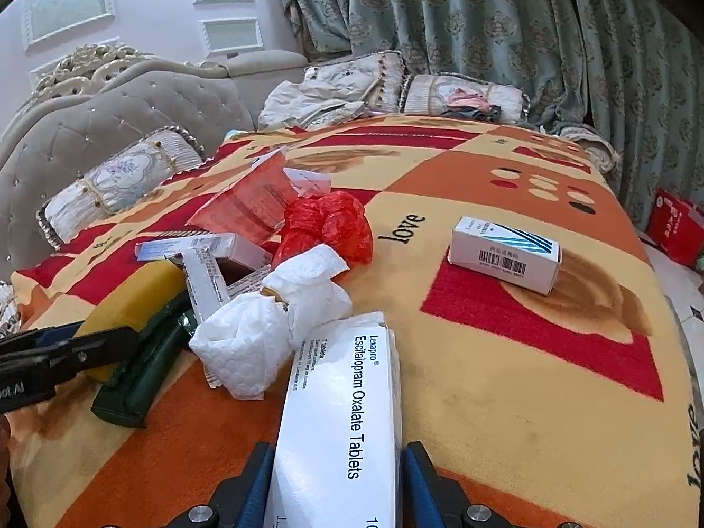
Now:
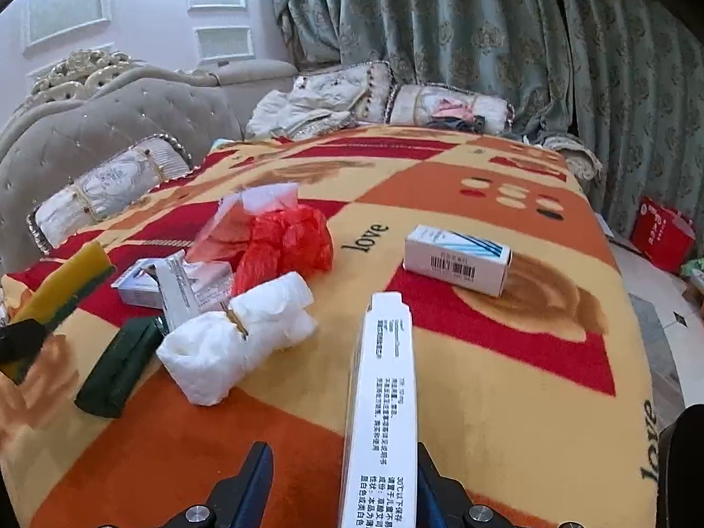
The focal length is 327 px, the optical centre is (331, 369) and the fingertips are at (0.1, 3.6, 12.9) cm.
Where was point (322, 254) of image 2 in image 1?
[362, 245]
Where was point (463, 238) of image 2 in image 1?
[511, 231]
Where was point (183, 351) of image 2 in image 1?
[218, 336]
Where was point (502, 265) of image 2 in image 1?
[554, 262]
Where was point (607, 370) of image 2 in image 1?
[653, 373]
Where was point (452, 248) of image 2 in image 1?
[501, 242]
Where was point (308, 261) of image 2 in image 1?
[349, 253]
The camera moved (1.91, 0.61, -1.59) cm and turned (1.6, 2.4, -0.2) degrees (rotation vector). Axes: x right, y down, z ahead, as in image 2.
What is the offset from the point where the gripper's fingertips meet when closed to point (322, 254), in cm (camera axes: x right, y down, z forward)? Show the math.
In image 1: (362, 245)
Lens distortion: too large to triangulate
Estimated depth ≈ 23.0 cm
Right of the camera ≈ -0.7 cm
Down from the camera ≈ -8.4 cm
Offset = (right, down, depth) - fingertips = (-0.7, -8.4, 23.0) - (0.1, 3.6, 12.9) = (-0.8, -12.0, 10.1) cm
Between the fingers? no
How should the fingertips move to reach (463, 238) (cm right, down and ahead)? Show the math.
In image 1: (511, 231)
Lens distortion: too large to triangulate
Estimated depth ≈ 20.2 cm
Right of the camera ≈ 9.2 cm
Down from the camera ≈ -9.2 cm
Offset = (right, down, depth) - fingertips = (9.2, -9.2, 20.2) - (0.1, 3.6, 12.9) = (9.1, -12.8, 7.3) cm
Between the fingers? no
